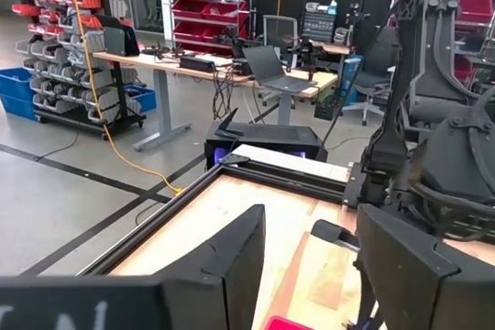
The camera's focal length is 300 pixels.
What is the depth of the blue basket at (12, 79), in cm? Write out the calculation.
Real span: about 30.3 cm
Edges: (12, 68), (12, 97)
Span in the image = 97 - 68 = 29 px
Distance = focal length * real span / span in the image = 300 * 30.3 / 29 = 313.4 cm
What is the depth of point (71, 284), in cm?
3.5
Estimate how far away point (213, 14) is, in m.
4.86
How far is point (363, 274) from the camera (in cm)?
30.8
